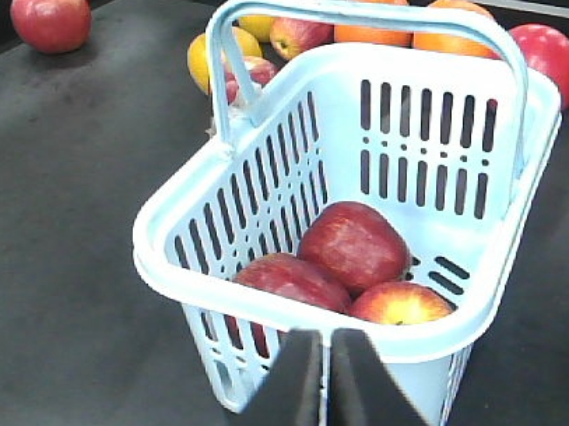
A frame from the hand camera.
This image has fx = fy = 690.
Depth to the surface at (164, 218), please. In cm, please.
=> The camera is separated from the surface at (164, 218) by 40.2 centimeters.
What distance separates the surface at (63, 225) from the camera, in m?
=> Measured from the camera, the surface at (63, 225) is 0.644 meters away.
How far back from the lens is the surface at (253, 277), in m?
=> The camera is separated from the surface at (253, 277) by 0.451 meters.
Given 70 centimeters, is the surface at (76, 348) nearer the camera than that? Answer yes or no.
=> yes
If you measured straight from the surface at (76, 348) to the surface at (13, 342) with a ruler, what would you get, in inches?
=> The direct distance between the surface at (76, 348) and the surface at (13, 342) works out to 2.0 inches.
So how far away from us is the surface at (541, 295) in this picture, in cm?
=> The surface at (541, 295) sits 52.3 centimeters from the camera.
